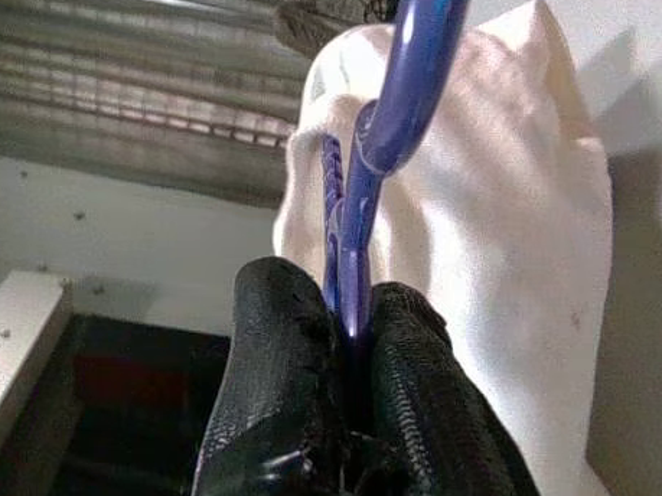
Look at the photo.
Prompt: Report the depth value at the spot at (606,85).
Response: 27.4 cm or so.

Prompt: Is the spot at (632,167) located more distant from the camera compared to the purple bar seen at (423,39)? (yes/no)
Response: yes

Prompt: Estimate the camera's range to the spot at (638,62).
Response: The depth is 25.4 cm.

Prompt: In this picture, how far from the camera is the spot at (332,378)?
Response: Roughly 6.7 cm.

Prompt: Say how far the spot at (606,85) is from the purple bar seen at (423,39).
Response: The distance is about 25.0 cm.

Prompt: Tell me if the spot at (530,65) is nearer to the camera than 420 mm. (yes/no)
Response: yes

